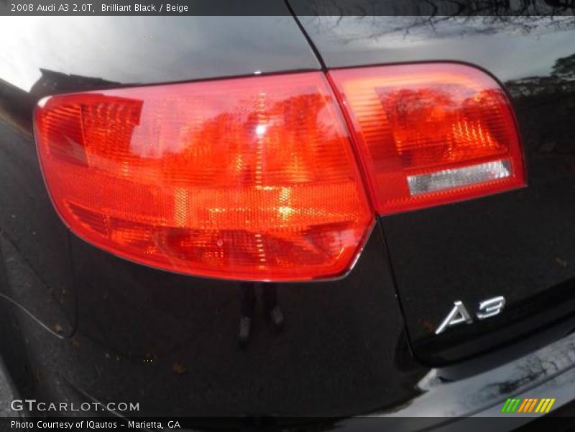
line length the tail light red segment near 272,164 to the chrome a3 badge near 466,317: 25.6cm
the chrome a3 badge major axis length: 7.1cm
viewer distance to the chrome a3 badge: 92.3cm
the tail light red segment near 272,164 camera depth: 82.2cm
